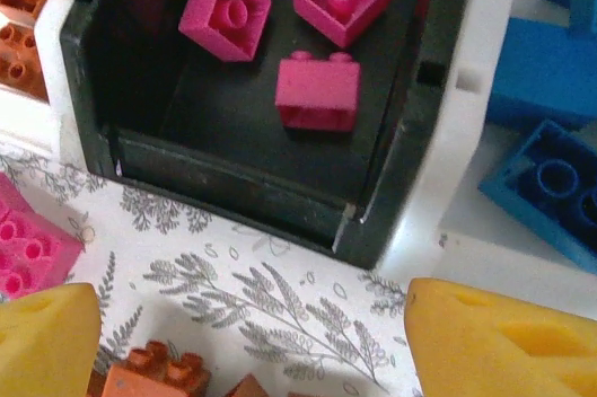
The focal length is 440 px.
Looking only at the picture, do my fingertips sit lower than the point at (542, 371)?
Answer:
no
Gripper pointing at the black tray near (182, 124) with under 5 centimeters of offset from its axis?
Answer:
yes
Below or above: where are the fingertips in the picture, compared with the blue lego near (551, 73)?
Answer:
below
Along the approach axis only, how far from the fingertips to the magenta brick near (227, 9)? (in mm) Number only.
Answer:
127
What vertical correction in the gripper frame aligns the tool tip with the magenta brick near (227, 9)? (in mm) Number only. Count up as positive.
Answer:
41
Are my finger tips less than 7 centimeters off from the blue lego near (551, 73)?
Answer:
no
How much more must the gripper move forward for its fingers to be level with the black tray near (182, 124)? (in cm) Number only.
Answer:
12.4
